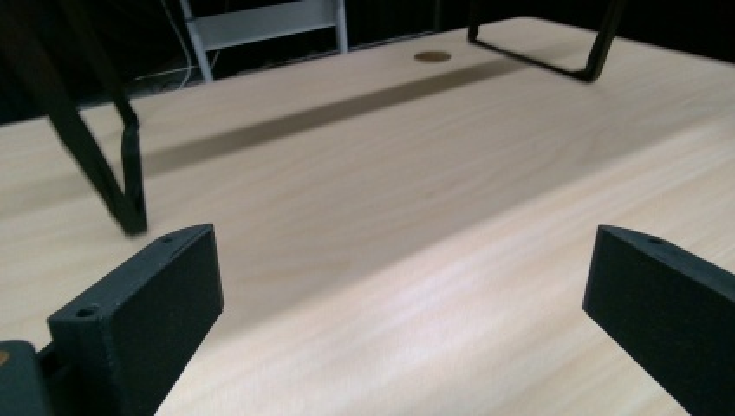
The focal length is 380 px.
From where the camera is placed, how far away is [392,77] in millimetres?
478

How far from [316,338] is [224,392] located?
4.8 centimetres

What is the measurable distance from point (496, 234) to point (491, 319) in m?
0.067

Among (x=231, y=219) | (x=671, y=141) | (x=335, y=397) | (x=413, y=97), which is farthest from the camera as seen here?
(x=413, y=97)

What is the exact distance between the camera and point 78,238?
0.798ft

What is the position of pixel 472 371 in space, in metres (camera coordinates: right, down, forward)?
(0.049, 0.077, 0.176)

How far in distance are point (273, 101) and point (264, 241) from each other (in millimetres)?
237

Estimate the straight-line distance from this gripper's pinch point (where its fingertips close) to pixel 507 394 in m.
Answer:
0.107

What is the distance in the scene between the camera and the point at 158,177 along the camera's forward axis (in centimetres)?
31.6

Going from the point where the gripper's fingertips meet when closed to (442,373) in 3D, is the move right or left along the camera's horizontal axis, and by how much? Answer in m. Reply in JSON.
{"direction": "right", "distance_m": 0.026}

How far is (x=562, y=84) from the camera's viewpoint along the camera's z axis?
1.425ft

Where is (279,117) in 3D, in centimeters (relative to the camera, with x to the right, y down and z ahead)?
(-9.4, -9.8, 40.1)

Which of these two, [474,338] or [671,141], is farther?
[671,141]

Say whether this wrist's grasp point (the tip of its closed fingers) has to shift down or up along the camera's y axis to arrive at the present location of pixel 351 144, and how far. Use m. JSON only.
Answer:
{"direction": "up", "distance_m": 0.066}

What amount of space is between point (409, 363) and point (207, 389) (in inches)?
3.79

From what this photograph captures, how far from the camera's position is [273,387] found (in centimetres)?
17.5

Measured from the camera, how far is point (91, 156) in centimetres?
21.2

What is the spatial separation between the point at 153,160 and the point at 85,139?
0.445 feet

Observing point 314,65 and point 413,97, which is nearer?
point 413,97

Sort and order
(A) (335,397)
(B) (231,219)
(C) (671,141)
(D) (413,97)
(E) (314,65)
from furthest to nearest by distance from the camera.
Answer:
(E) (314,65)
(D) (413,97)
(C) (671,141)
(B) (231,219)
(A) (335,397)

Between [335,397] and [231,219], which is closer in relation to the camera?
[335,397]

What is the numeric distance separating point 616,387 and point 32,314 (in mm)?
288

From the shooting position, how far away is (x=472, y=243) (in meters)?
0.242

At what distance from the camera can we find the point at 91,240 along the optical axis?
0.241m

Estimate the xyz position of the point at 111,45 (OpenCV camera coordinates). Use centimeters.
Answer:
(-122.4, -77.7, 178.3)

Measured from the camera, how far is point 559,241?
239 mm

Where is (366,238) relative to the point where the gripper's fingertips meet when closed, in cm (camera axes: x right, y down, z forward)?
(-1.0, 1.2, 13.7)
